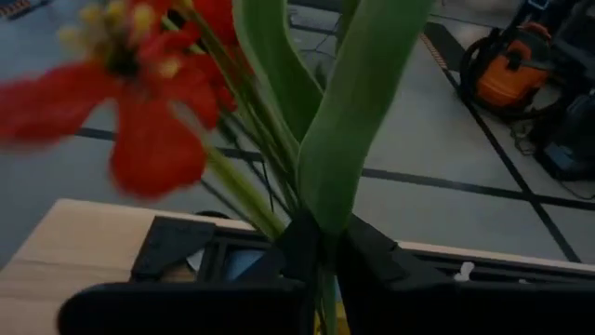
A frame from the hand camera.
What's the distance from my viewpoint to the point at (107, 129)? I need it in metres. Roughly is fine.
1.6 m
Could you estimate how far the point at (162, 274) is from the camera? I need it in metres. Roughly is fine.
0.3 m
Now determine: the point at (444, 203) or the point at (546, 21), which is farther from the camera?
The point at (546, 21)
What's the depth of the point at (566, 273) in this frame? I need it in metres. Roughly is fine.
0.3 m
I'd like the distance from the camera to the point at (400, 173). I need it in metres. Roughly is fine.
1.8 m
Checking: how far is the point at (474, 35) from my camera right now? I need it in metres. Roughly is fine.
3.7 m
Please estimate how far the point at (546, 21) lies from the point at (400, 173). I need it in metres. Roughly is fine.
2.8 m
How far is the point at (162, 274) from the point at (566, 273)? I need it in metres. Roughly is fine.
0.4 m
